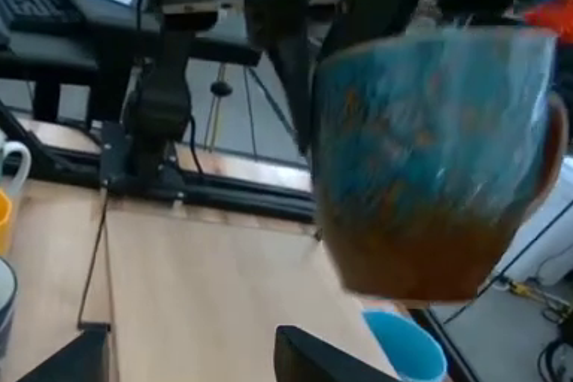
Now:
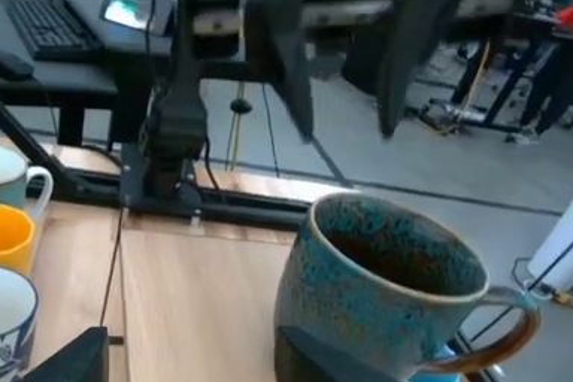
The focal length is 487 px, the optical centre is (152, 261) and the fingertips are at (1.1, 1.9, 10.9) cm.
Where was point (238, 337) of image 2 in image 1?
[229, 328]
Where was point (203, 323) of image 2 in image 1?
[193, 311]
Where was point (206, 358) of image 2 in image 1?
[198, 350]
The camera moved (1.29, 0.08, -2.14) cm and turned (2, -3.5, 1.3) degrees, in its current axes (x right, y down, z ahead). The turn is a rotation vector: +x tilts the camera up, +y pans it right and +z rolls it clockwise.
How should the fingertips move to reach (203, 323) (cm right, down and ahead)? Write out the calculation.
Match in image 1: (193, 311)
Lens distortion: small
Corrected for the turn = (193, 311) rotated by (-2, 3.5, -1.3) degrees = (225, 327)
Disparity in x = 225 − 203 = 22 px
Pixels from centre = 225 − 152 = 73 px
Depth = (focal length × move right − pixels from centre × move ahead) ÷ disparity = (487 × 1.29 − 73 × (-2.14)) ÷ 22 = (628.23 − (-156.22)) ÷ 22 = 784.45 ÷ 22 = 35.7 cm
Right of the camera = (x − centre x) × depth ÷ focal length = (203 − 152) × 35.7 ÷ 487 = 3.7 cm
Down from the camera = (y − centre y) × depth ÷ focal length = (323 − 261) × 35.7 ÷ 487 = 4.5 cm
Offset = (right, down, depth) − fingertips = (3.7, 4.5, 35.7) − (1.1, 1.9, 10.9) = (2.6, 2.6, 24.8) cm
Between the fingers? no
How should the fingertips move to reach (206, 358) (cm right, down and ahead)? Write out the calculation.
Match in image 1: (198, 350)
Lens distortion: small
Corrected for the turn = (198, 350) rotated by (-2, 3.5, -1.3) degrees = (231, 367)
Disparity in x = 231 − 206 = 25 px
Pixels from centre = 231 − 152 = 79 px
Depth = (focal length × move right − pixels from centre × move ahead) ÷ disparity = (487 × 1.29 − 79 × (-2.14)) ÷ 25 = (628.23 − (-169.06)) ÷ 25 = 797.29 ÷ 25 = 31.9 cm
Right of the camera = (x − centre x) × depth ÷ focal length = (206 − 152) × 31.9 ÷ 487 = 3.5 cm
Down from the camera = (y − centre y) × depth ÷ focal length = (358 − 261) × 31.9 ÷ 487 = 6.4 cm
Offset = (right, down, depth) − fingertips = (3.5, 6.4, 31.9) − (1.1, 1.9, 10.9) = (2.4, 4.5, 21.0) cm
Between the fingers? no
